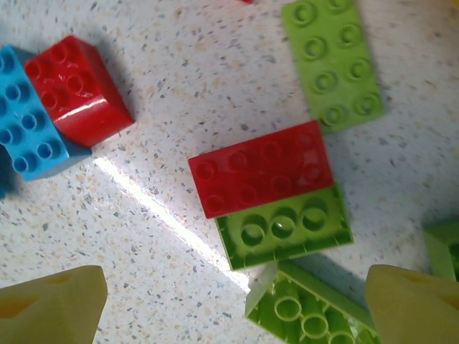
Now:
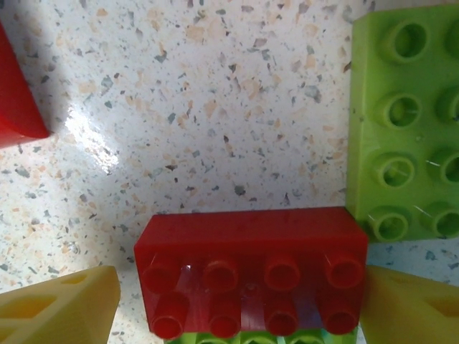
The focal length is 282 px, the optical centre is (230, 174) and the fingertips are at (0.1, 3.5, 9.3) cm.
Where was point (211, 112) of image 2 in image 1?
[217, 85]
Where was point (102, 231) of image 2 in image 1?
[169, 174]
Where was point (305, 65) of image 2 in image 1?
[261, 45]
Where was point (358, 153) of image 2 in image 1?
[302, 80]
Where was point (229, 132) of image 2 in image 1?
[229, 94]
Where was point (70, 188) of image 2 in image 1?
[148, 151]
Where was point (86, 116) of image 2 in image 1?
[151, 106]
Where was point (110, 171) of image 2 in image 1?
[168, 134]
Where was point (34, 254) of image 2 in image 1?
[132, 200]
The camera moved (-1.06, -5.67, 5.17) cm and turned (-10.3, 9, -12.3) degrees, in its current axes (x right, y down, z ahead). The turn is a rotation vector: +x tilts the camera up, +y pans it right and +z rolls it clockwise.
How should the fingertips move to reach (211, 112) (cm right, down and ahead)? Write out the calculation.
Same point in image 1: (217, 85)
Lens distortion: small
Corrected for the turn = (217, 85) rotated by (10.3, -9, 12.3) degrees = (196, 18)
Disparity in y = 18 - 112 = -94 px
Pixels from centre = 18 - 174 = -156 px
Depth = (focal length × move down - pixels from centre × move ahead) / disparity = (282 × (-5.67) - (-156) × 5.17) / (-94) = (-1598.94 - (-806.52)) / (-94) = -792.42 / (-94) = 8.4 cm
Right of the camera = (x - centre x) × depth / focal length = (211 - 230) × 8.4 / 282 = -0.6 cm
Down from the camera = (y - centre y) × depth / focal length = (112 - 174) × 8.4 / 282 = -1.8 cm
Offset = (right, down, depth) - fingertips = (-0.6, -1.8, 8.4) - (0.1, 3.5, 9.3) = (-0.7, -5.3, -0.9) cm
Is that point where the fingertips would close? no
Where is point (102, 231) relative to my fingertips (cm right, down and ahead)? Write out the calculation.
Same point in image 1: (169, 174)
Lens distortion: small
Corrected for the turn = (169, 174) rotated by (10.3, -9, 12.3) degrees = (126, 103)
Disparity in y = 103 - 231 = -128 px
Pixels from centre = 103 - 174 = -71 px
Depth = (focal length × move down - pixels from centre × move ahead) / disparity = (282 × (-5.67) - (-71) × 5.17) / (-128) = (-1598.94 - (-367.07)) / (-128) = -1231.87 / (-128) = 9.6 cm
Right of the camera = (x - centre x) × depth / focal length = (102 - 230) × 9.6 / 282 = -4.4 cm
Down from the camera = (y - centre y) × depth / focal length = (231 - 174) × 9.6 / 282 = 1.9 cm
Offset = (right, down, depth) - fingertips = (-4.4, 1.9, 9.6) - (0.1, 3.5, 9.3) = (-4.5, -1.6, 0.3) cm
Is that point where the fingertips would close? maybe
